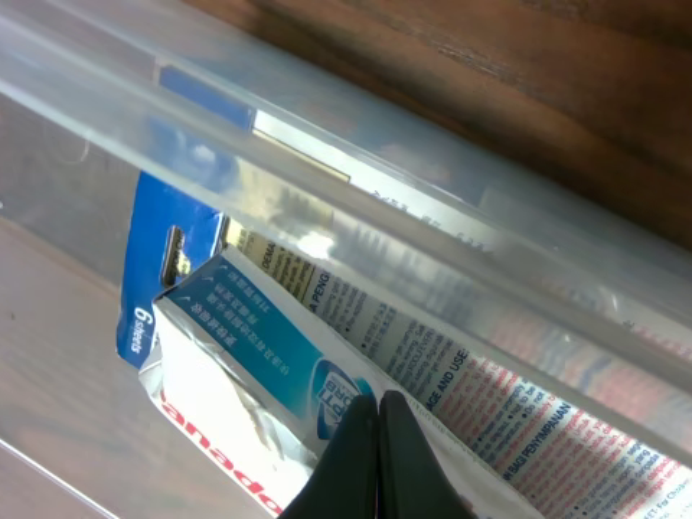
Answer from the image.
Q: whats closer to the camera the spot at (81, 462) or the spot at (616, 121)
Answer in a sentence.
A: Pretty sure it's the spot at (616, 121).
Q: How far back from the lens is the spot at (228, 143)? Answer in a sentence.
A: The camera is 14.6cm from the spot at (228, 143).
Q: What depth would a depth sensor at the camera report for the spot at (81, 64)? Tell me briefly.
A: 16.1cm or so.
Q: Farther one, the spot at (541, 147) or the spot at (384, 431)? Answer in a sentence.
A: The spot at (541, 147) is the farther one.
